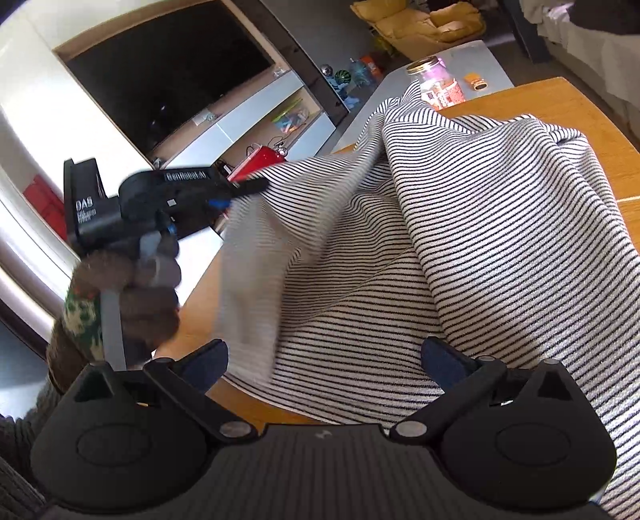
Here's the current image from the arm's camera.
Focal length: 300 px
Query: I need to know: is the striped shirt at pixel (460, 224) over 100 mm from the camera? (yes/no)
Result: Yes.
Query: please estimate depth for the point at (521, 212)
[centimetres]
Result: 14 cm, roughly.
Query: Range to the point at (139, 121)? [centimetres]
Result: 141 cm.
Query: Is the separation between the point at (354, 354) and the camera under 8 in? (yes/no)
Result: Yes.
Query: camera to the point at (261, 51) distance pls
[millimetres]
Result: Around 2111 mm.
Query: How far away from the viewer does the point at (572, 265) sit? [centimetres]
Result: 11 cm or so.
